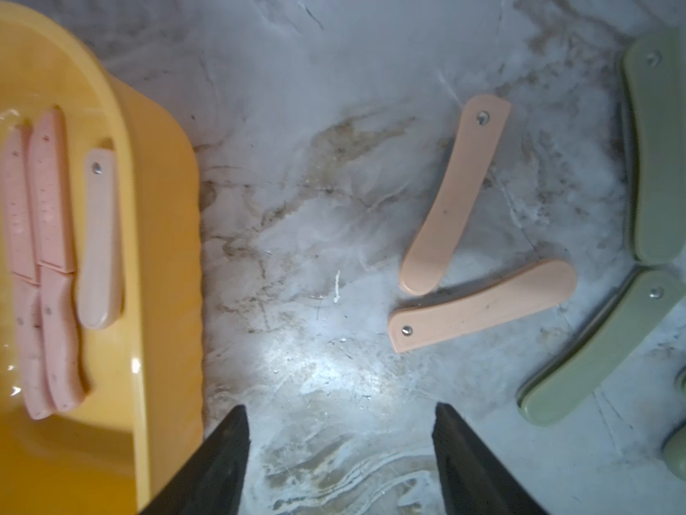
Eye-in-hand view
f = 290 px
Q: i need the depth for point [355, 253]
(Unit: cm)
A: 16.4 centimeters
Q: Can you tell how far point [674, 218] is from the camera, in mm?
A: 137 millimeters
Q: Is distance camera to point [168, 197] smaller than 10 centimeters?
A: no
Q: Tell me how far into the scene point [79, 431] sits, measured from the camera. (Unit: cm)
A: 19.6 centimeters
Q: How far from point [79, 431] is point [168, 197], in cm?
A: 18.3 centimeters
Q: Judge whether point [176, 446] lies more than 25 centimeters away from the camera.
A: no
